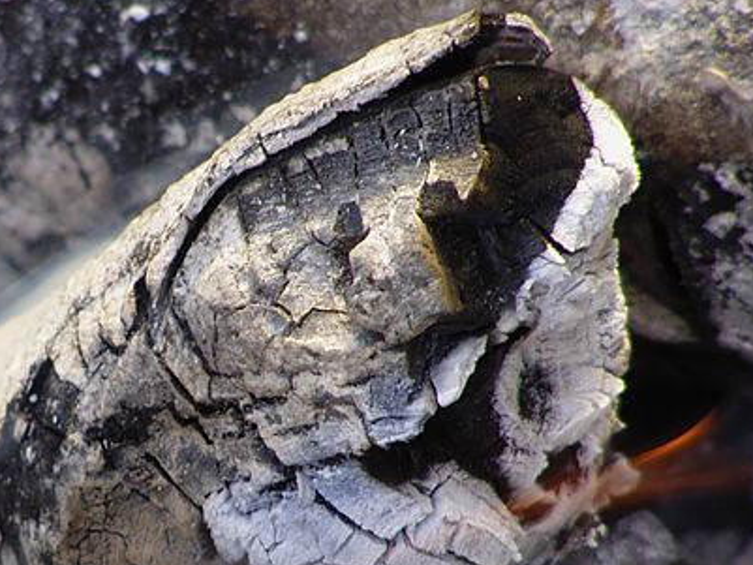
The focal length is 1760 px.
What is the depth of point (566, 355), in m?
0.254
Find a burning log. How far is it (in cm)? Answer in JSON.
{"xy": [183, 466], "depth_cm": 26.6}
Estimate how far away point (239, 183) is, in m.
0.258
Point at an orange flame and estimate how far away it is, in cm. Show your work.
Pixel: (686, 468)
Edges: (614, 496), (748, 460)
Span in pixels = sqrt((748 - 614)^2 + (496 - 460)^2) = 139 px
True span ≈ 2.6 cm
Depth = focal length * true span / span in pixels = 1760 * 2.6 / 139 = 32.9 cm
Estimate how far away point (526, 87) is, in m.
0.250
